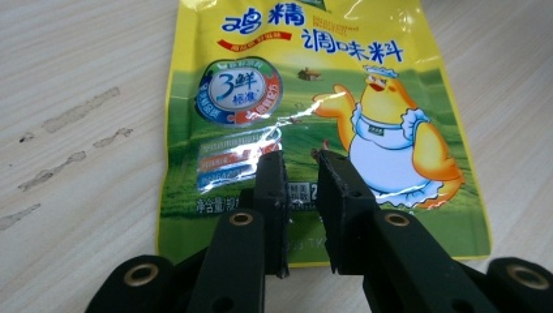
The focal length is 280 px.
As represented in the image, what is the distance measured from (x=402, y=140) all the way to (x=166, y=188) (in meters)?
0.107

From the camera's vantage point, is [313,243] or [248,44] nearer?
[313,243]

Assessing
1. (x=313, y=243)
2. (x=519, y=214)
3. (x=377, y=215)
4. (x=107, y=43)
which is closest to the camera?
(x=377, y=215)

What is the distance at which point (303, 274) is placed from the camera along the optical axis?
123 millimetres

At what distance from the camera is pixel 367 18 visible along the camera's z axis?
179 millimetres

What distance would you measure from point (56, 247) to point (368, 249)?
0.413 feet

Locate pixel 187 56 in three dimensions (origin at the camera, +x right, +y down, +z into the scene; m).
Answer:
(-0.048, -0.054, 0.151)

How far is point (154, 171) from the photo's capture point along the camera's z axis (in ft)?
0.448

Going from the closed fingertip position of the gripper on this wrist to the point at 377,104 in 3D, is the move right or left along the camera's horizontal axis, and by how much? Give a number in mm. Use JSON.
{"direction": "right", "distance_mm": 39}

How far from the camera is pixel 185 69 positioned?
0.147 meters

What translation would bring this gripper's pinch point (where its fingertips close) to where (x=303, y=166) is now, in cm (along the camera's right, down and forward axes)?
(0.0, -0.4, -1.3)

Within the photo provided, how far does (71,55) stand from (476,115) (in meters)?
0.240

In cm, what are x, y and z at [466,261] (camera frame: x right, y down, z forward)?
(8.4, 4.7, 12.5)

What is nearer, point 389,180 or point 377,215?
point 377,215

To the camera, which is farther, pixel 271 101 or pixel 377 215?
pixel 271 101

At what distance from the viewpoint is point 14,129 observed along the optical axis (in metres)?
0.139

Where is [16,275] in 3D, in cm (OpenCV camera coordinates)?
(-10.4, 4.8, 11.3)

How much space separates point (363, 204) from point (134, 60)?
0.505ft

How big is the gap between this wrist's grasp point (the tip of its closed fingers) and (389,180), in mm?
39

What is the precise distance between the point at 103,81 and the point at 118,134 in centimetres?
3.6

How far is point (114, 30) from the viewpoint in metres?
0.172

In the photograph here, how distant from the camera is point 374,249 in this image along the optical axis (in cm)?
6.8

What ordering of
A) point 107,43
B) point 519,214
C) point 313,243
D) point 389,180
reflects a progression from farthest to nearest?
point 107,43, point 519,214, point 389,180, point 313,243

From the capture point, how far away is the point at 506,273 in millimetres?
56

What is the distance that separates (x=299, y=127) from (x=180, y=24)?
100 mm

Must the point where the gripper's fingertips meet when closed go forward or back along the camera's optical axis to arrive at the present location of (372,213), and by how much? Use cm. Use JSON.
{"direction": "back", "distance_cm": 4.1}

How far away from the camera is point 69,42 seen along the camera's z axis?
0.165 meters
